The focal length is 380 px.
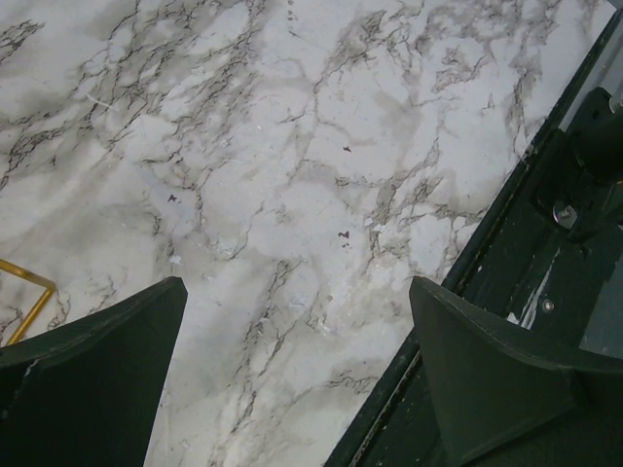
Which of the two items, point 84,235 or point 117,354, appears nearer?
point 117,354

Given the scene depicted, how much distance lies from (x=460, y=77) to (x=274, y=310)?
0.311m

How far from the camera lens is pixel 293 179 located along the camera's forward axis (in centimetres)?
31.7

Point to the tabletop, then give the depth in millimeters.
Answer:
(293, 146), 325 millimeters

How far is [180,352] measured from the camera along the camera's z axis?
10.31 inches

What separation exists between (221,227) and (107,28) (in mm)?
188

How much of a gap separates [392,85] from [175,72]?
0.657 ft

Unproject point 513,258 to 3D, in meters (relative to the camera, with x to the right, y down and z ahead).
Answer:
(0.189, 0.019, 0.361)

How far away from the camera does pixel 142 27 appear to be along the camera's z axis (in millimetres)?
313

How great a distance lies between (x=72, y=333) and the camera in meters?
0.090

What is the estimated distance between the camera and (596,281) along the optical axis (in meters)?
0.378

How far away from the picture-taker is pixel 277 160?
1.042 ft

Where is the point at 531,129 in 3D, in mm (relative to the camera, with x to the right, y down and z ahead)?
(234, -118, 409)

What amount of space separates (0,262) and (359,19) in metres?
0.362

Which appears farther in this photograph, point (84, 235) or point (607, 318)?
point (607, 318)

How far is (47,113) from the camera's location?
0.906 feet

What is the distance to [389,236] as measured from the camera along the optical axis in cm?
32.9

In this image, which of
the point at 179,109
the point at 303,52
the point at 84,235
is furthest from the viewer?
the point at 303,52
